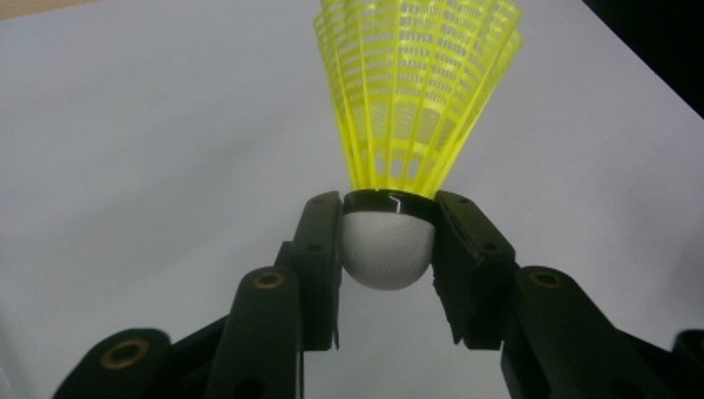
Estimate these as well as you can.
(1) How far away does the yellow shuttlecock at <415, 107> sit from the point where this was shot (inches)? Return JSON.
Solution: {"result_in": 3.1}
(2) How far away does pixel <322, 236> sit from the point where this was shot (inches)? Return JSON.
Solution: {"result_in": 3.2}
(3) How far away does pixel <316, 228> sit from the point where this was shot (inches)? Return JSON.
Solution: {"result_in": 3.4}
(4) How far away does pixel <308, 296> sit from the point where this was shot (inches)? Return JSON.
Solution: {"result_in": 3.0}
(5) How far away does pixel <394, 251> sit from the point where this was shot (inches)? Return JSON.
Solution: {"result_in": 3.5}
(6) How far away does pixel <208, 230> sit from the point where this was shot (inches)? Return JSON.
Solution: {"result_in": 7.6}
